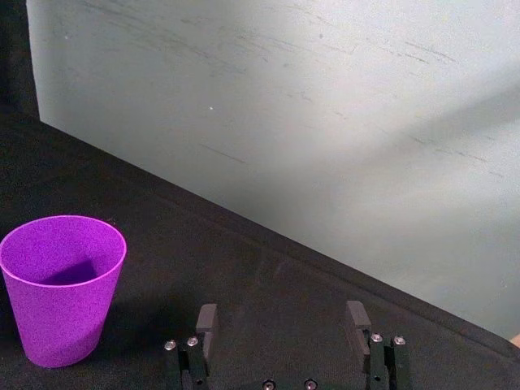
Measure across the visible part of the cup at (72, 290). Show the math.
Real size ≈ 9.5 cm
Opposite edges: (52, 217), (90, 352)
Size in the image = sqrt((90 - 52)^2 + (352 - 217)^2) = 140 px
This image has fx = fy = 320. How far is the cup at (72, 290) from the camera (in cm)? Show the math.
Distance = focal length * real size / size in the image = 320 * 9.5 / 140 = 21.7 cm
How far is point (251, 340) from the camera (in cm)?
27.4
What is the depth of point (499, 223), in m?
0.609
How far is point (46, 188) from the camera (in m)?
0.359
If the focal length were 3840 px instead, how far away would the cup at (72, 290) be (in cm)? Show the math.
Distance = focal length * real size / size in the image = 3840 * 9.5 / 140 = 260.6 cm
